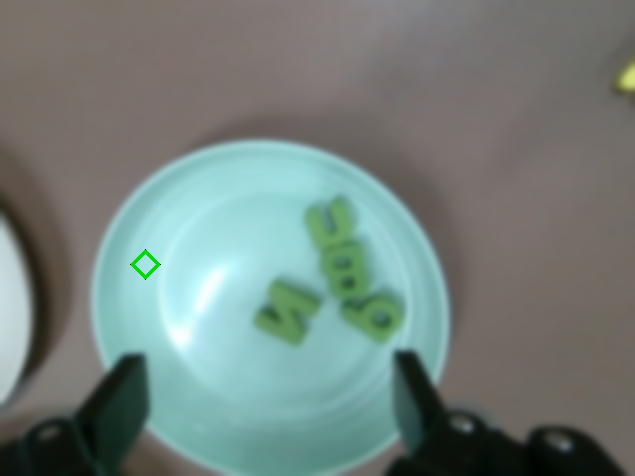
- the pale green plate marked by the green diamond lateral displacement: Left by 3.2 in.
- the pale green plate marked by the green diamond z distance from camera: 10.8 in.
